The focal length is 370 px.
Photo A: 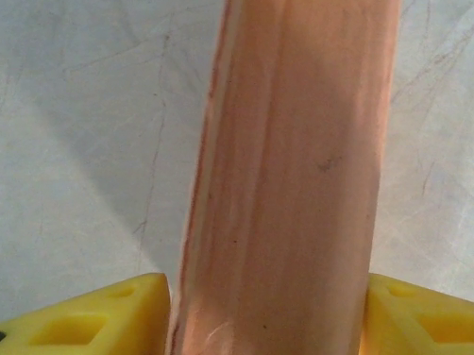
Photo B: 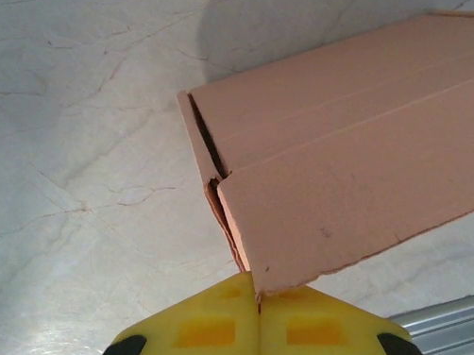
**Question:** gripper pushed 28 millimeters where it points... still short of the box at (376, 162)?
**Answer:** no

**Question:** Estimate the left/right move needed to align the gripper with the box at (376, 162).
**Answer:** About 29 millimeters right, I think.

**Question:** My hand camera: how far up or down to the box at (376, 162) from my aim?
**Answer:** Offset is 30 millimeters up.

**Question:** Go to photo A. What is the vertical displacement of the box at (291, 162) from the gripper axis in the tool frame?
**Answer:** Approximately 36 millimeters up.

